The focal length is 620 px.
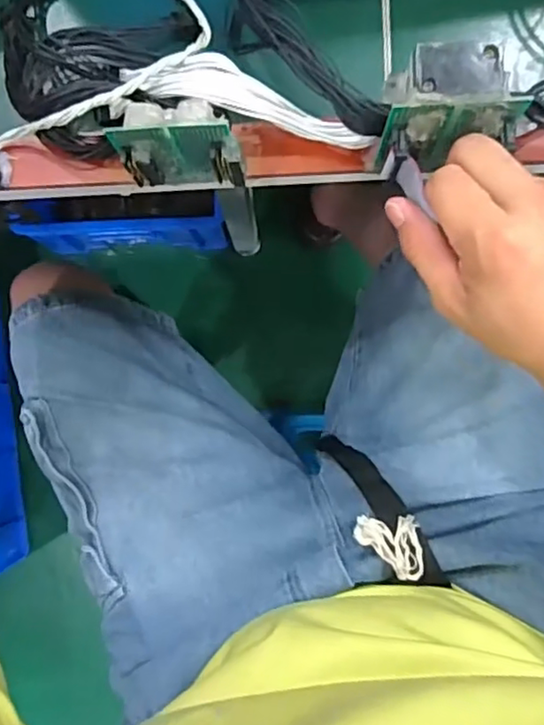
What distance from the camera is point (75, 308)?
566mm

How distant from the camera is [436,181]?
30.4cm

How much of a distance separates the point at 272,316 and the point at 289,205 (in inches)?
7.92

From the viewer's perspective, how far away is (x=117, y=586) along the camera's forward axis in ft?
1.585

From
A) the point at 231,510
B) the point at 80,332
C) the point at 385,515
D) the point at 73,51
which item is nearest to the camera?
the point at 73,51

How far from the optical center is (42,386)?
1.820 ft

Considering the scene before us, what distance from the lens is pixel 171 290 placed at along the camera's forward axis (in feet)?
3.827

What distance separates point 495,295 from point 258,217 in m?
0.854

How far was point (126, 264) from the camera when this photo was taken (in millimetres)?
1156

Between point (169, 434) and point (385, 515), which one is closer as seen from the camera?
point (385, 515)

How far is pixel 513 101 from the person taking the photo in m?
0.294

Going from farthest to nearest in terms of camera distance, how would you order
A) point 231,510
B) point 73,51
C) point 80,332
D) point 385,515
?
point 80,332, point 231,510, point 385,515, point 73,51

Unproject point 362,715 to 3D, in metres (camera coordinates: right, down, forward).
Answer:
(0.040, 0.161, 0.285)

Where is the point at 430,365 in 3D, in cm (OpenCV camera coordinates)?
(14.1, 0.3, 56.9)

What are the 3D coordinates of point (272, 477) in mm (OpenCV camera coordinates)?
(-1, 101, 537)

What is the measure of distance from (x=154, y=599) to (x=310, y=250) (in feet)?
2.480

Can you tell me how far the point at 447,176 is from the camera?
0.300m

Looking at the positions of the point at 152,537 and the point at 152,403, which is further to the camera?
the point at 152,403

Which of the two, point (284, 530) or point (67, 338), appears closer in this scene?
point (284, 530)

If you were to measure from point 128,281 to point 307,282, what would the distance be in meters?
0.343

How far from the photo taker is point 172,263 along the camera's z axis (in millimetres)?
1151

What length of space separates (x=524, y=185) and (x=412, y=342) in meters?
0.304

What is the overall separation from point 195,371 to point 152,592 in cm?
22.9
